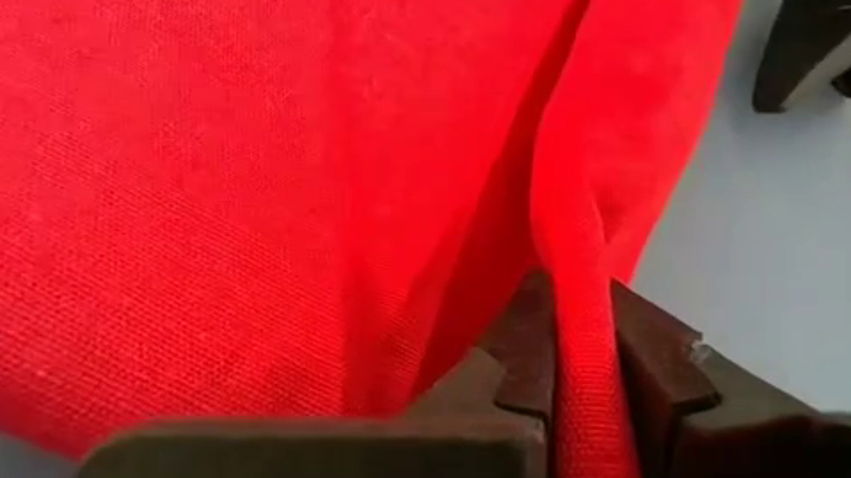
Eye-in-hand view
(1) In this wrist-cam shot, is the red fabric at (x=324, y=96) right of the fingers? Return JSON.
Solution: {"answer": false}
